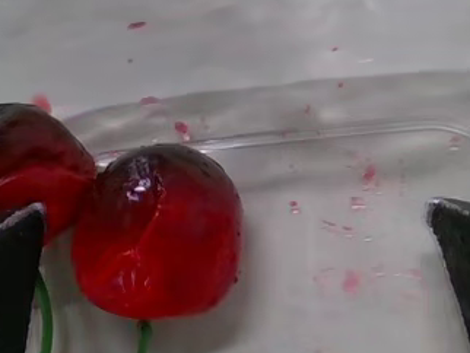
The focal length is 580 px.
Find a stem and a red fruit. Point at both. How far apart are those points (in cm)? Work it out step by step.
Stem: pixel (48, 330), depth ≈ 11.0 cm
Red fruit: pixel (159, 231), depth ≈ 9.6 cm
Difference across the image ≈ 3.0 cm
Depth difference = 11.0 − 9.6 = 1.4 cm
Distance = √(difference across the image² + depth difference²) = √(3.0² + 1.4²) = 3.3 cm
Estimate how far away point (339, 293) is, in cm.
11.0
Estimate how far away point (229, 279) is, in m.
0.105
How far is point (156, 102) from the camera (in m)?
0.127
